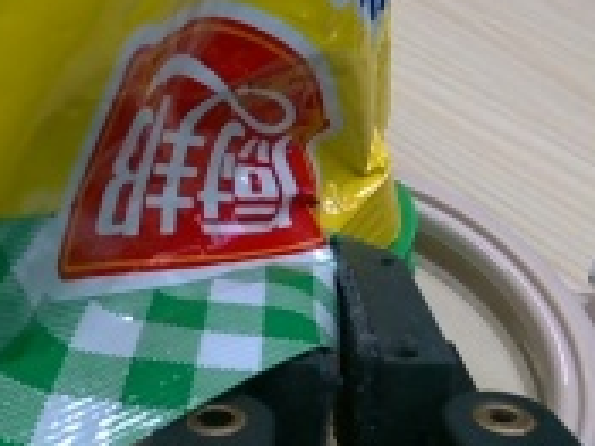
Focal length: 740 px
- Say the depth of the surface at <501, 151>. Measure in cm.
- roughly 32.0 cm
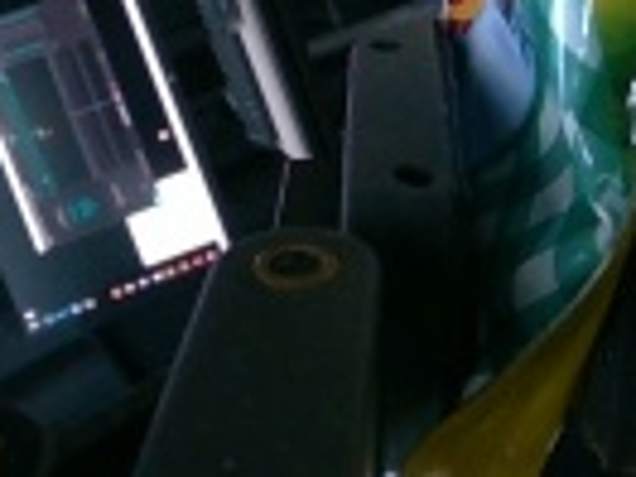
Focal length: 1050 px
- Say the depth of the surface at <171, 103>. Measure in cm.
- roughly 175.9 cm
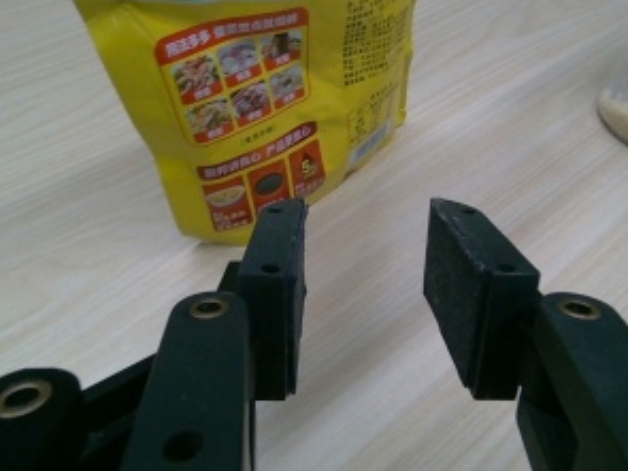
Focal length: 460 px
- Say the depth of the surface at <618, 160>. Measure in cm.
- roughly 23.3 cm
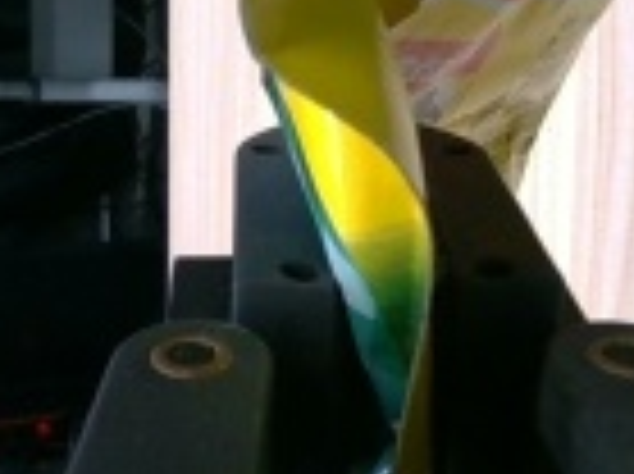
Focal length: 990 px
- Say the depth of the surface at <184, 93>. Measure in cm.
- roughly 54.4 cm
